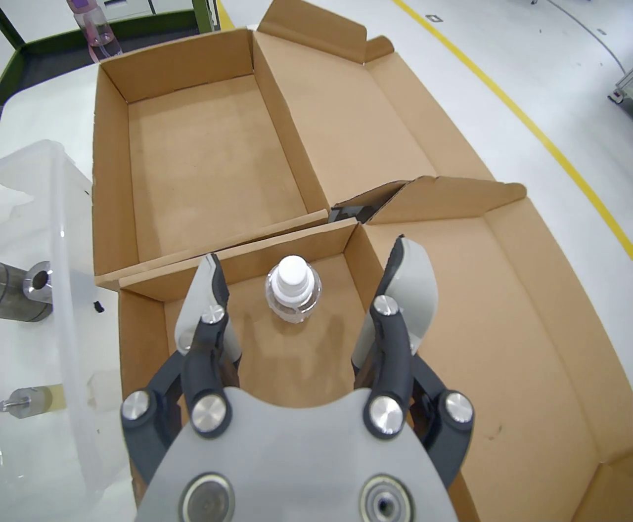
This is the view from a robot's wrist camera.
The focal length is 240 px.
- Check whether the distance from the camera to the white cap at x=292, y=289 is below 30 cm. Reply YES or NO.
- YES
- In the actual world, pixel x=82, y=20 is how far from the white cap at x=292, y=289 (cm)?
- 95.5 cm
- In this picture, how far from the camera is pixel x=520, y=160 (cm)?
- 115.1 cm
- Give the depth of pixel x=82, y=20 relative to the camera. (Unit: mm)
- 531 mm
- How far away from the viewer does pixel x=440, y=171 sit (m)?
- 0.332 m
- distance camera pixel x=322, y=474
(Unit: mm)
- 48 mm
